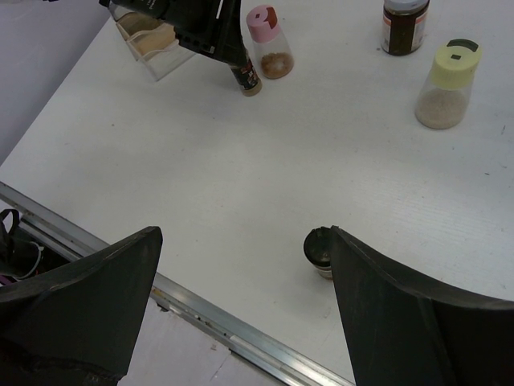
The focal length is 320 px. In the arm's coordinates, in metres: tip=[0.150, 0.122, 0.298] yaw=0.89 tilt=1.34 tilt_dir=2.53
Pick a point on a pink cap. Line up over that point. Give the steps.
Pink cap: at (261, 19)
Spot straight below the gripper: (322, 303)
Error right in the image ≈ -0.043 m
Error up in the image ≈ 0.401 m
Image right, in the arm's axes = (cos(yaw), sin(yaw)) = (cos(0.89), sin(0.89)) = (0.629, 0.777)
Image up, in the arm's axes = (-sin(yaw), cos(yaw)) = (-0.777, 0.629)
Move = error right × image right + error up × image up = -0.043 × (0.629, 0.777) + 0.401 × (-0.777, 0.629) = (-0.339, 0.219) m
New position = tip + move = (0.150, 0.122) + (-0.339, 0.219) = (-0.189, 0.341) m
Distance to move = √((-0.339)² + 0.219²) = 0.404 m
Already lined up (within 0.02 m)? 0.404 ≥ 0.02, so no
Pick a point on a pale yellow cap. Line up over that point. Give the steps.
Pale yellow cap: at (458, 58)
Spot straight below the gripper: (322, 303)
Error right in the image ≈ 0.188 m
Error up in the image ≈ 0.243 m
Image right, in the arm's axes = (cos(yaw), sin(yaw)) = (cos(0.89), sin(0.89)) = (0.629, 0.777)
Image up, in the arm's axes = (-sin(yaw), cos(yaw)) = (-0.777, 0.629)
Move = error right × image right + error up × image up = 0.188 × (0.629, 0.777) + 0.243 × (-0.777, 0.629) = (-0.071, 0.299) m
New position = tip + move = (0.150, 0.122) + (-0.071, 0.299) = (0.079, 0.421) m
Distance to move = √((-0.071)² + 0.299²) = 0.307 m
Already lined up (within 0.02 m)? 0.307 ≥ 0.02, so no
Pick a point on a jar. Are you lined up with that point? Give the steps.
Jar: at (443, 100)
Spot straight below the gripper: (322, 303)
Error right in the image ≈ 0.178 m
Error up in the image ≈ 0.229 m
Image right, in the arm's axes = (cos(yaw), sin(yaw)) = (cos(0.89), sin(0.89)) = (0.629, 0.777)
Image up, in the arm's axes = (-sin(yaw), cos(yaw)) = (-0.777, 0.629)
Move = error right × image right + error up × image up = 0.178 × (0.629, 0.777) + 0.229 × (-0.777, 0.629) = (-0.066, 0.282) m
New position = tip + move = (0.150, 0.122) + (-0.066, 0.282) = (0.084, 0.404) m
Distance to move = √((-0.066)² + 0.282²) = 0.290 m
Lined up (within 0.02 m)? 0.290 ≥ 0.02, so no
